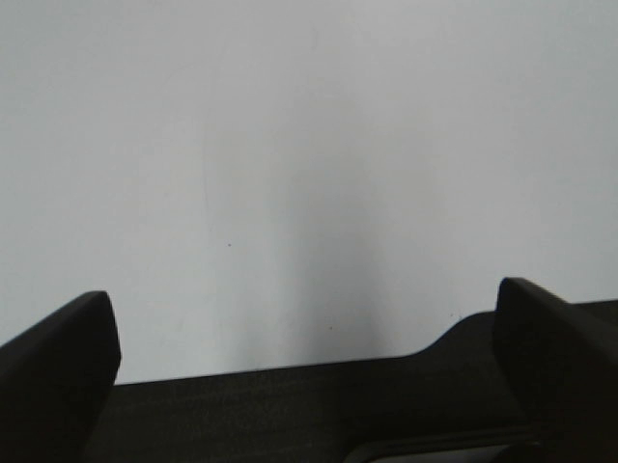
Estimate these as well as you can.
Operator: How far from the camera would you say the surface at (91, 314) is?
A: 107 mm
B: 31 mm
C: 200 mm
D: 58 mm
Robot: A
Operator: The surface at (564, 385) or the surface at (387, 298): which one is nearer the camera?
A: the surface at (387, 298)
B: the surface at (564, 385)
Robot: B
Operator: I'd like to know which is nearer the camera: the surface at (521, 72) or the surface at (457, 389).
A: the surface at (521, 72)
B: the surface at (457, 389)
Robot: B
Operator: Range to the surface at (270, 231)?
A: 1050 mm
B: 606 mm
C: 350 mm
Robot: C
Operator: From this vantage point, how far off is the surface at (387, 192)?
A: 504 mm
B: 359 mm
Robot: B
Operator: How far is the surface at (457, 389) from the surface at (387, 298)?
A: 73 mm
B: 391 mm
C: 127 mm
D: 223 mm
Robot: A
